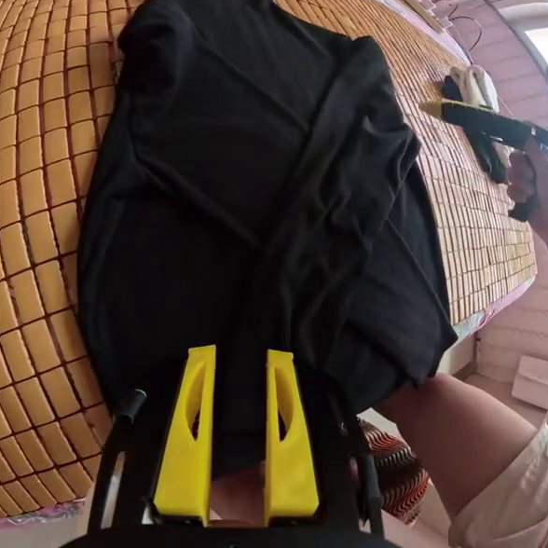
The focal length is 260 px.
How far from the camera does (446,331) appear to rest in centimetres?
39.8

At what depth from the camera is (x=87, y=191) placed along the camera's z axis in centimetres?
19.6

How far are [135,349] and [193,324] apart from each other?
0.06 meters

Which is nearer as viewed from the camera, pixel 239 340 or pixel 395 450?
pixel 239 340

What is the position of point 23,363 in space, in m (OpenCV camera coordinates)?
(-0.216, 0.061, 0.151)

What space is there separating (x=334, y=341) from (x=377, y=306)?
8.4 centimetres

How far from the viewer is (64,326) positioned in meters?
0.18

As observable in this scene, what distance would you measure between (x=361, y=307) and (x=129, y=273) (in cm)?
25.3

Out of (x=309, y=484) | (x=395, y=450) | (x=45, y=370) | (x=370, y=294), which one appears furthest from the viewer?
(x=395, y=450)

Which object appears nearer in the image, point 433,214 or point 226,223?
point 226,223

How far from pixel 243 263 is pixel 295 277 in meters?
0.06

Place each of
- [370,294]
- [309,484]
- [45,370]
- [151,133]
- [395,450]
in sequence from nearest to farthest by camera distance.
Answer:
[309,484] → [45,370] → [151,133] → [370,294] → [395,450]

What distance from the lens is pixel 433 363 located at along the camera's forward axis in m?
0.38

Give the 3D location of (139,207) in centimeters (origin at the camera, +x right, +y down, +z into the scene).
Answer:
(-11.3, -6.3, 21.1)

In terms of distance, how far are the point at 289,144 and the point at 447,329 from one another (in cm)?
37.7

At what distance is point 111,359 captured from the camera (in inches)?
7.31

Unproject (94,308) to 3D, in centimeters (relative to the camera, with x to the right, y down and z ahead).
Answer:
(-14.7, 2.1, 18.4)

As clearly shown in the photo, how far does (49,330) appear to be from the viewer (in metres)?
0.17

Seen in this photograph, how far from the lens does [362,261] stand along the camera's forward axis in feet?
1.01

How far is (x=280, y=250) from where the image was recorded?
10.31 inches

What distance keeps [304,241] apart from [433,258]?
267mm

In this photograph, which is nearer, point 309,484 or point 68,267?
point 309,484

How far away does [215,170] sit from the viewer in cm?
24.2
